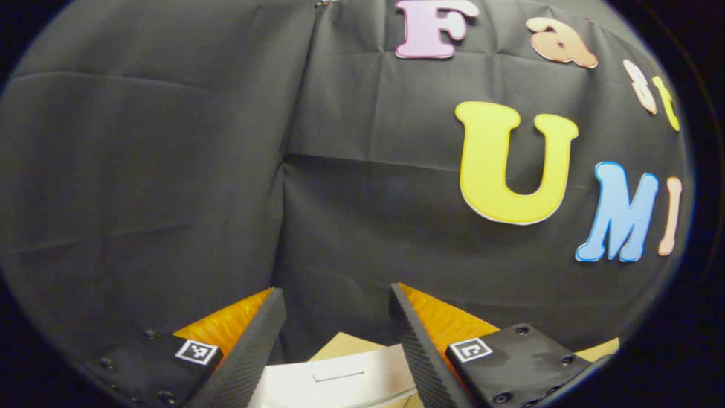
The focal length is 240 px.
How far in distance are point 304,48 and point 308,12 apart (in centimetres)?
22.4

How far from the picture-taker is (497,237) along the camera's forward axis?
53.4cm

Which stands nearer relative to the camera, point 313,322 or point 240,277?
point 240,277

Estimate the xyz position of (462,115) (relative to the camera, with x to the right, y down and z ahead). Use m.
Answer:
(0.265, -0.252, 0.536)

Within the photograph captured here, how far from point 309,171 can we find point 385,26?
631mm

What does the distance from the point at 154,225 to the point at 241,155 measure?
0.322 metres

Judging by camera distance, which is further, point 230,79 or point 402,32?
point 402,32

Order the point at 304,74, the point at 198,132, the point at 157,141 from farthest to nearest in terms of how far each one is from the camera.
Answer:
the point at 304,74, the point at 198,132, the point at 157,141

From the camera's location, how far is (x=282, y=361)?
2.560ft

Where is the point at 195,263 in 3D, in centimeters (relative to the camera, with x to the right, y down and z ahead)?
(-43.7, 19.2, 50.3)

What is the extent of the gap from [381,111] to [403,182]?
23.4 cm

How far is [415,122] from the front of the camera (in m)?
0.583

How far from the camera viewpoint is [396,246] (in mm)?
617

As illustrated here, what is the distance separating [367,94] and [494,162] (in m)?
0.410

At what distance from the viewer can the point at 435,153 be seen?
1.872ft

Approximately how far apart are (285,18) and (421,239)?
93.5cm

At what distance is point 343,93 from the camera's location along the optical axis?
0.645 meters

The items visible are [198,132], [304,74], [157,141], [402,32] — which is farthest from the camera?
[304,74]

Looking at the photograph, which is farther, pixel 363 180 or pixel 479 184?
pixel 363 180

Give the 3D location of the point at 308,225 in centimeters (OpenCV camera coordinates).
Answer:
(-16.0, 7.5, 68.8)

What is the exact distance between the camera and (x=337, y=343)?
0.605 metres

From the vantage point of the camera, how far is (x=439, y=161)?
569 mm

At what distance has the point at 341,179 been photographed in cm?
64.6
